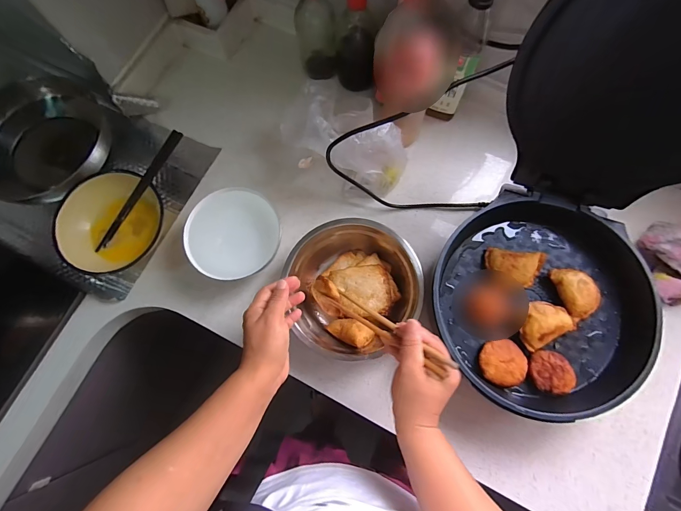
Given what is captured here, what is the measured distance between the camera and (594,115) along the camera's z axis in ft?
1.418

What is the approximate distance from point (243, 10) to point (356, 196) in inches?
18.65

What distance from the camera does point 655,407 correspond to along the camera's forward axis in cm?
53.1

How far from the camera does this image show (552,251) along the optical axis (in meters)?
0.542

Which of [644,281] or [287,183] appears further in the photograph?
[287,183]

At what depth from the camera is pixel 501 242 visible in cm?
54.1

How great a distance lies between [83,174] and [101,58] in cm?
21.5

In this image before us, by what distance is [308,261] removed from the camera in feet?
1.802

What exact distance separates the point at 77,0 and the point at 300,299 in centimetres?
62.1

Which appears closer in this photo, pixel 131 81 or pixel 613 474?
pixel 613 474

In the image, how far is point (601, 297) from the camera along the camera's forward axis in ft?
1.687

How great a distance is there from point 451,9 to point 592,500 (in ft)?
2.402

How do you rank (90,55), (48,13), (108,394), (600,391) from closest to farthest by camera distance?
(600,391) → (48,13) → (90,55) → (108,394)

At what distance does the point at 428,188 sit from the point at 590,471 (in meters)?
0.512

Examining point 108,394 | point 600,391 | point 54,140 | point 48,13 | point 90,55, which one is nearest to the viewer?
point 600,391

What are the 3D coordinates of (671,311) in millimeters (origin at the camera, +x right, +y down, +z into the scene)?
(551, 93, 562)

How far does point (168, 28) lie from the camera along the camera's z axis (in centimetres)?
68.5

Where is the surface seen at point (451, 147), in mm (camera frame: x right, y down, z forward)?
(218, -213, 664)

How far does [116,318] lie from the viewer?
0.594 m

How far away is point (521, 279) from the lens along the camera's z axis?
0.501 m

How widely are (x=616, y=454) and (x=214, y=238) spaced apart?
702mm

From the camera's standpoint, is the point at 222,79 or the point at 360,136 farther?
the point at 222,79

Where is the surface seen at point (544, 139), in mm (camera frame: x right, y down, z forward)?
(282, -160, 466)
